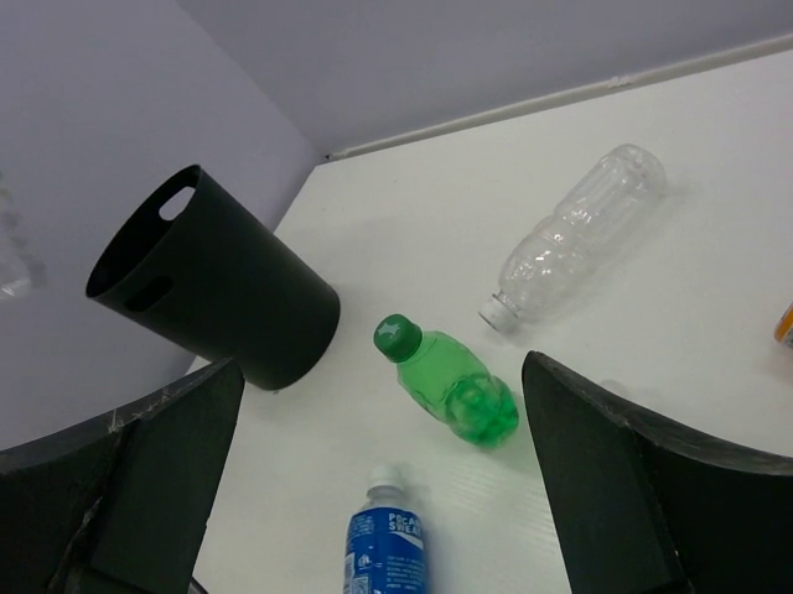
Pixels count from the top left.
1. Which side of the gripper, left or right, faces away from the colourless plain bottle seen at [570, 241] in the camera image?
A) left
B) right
A) left
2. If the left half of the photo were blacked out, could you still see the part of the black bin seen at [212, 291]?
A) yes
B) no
B) no
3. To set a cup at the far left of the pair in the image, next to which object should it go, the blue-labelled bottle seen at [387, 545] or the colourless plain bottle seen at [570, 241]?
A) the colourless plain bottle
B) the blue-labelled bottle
B) the blue-labelled bottle
